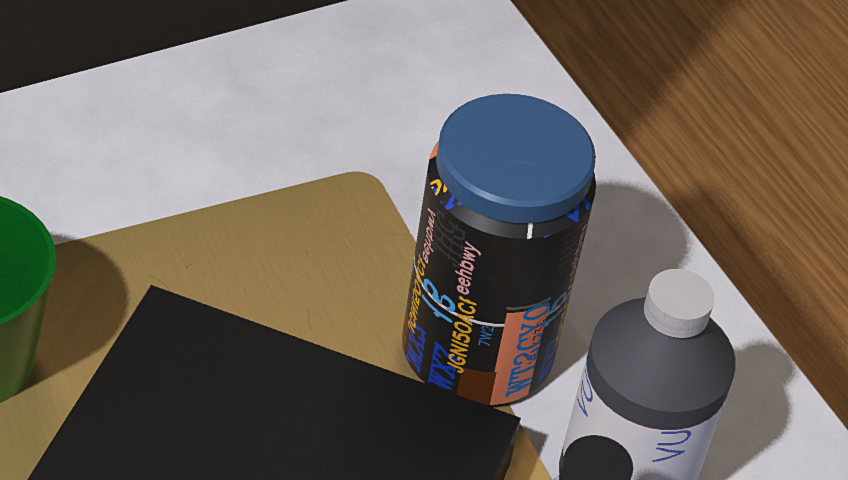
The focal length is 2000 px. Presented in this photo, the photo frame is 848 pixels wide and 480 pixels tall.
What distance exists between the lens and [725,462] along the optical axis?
3.332 feet

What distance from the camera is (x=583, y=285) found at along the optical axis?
108.6cm

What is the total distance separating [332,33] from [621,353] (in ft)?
1.202

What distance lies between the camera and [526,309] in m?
0.963

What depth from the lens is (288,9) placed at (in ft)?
4.409

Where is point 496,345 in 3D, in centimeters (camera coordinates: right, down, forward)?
(3.6, 5.2, 98.0)

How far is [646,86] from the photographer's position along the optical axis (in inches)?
88.20

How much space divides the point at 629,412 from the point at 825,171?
131.8cm

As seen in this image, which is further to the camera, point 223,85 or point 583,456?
point 223,85

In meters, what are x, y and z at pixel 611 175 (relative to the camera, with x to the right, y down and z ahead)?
(0.108, -0.037, 1.145)

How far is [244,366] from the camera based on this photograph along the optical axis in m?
0.973

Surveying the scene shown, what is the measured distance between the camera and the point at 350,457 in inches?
37.12

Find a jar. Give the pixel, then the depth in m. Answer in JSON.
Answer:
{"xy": [498, 246], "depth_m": 0.927}

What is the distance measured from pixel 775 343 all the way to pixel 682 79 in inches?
47.62

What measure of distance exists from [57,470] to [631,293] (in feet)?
1.102

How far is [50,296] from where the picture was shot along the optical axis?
1041mm

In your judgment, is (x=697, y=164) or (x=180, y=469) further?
(x=697, y=164)

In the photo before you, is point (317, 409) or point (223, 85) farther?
point (223, 85)
